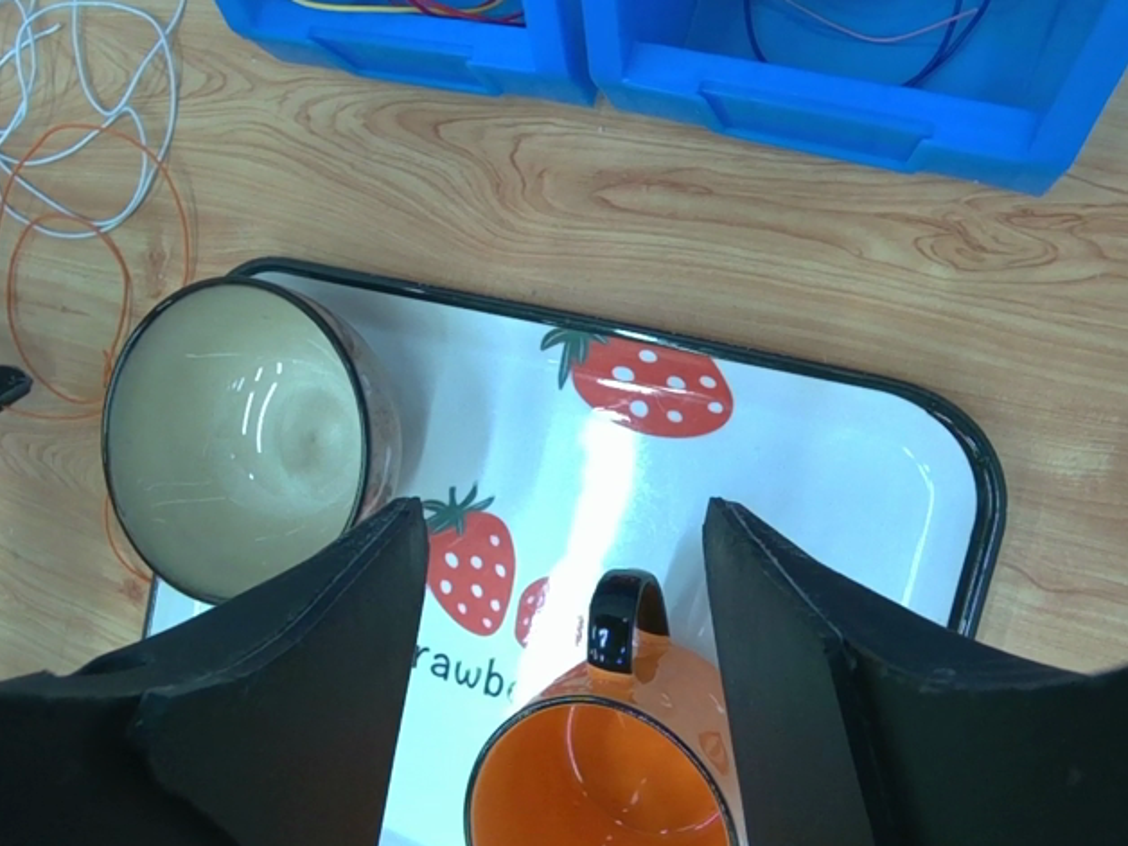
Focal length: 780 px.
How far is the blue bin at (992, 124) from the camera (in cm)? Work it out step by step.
Actual size ≈ 15.2 cm
Edges: (609, 96), (1109, 96)
Size in pixels = 1109 - 609 = 500 px
Distance from the camera = focal length * actual size / size in pixels = 780 * 15.2 / 500 = 23.7 cm
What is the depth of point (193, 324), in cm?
31.7
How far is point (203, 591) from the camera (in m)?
0.306
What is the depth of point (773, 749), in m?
0.096
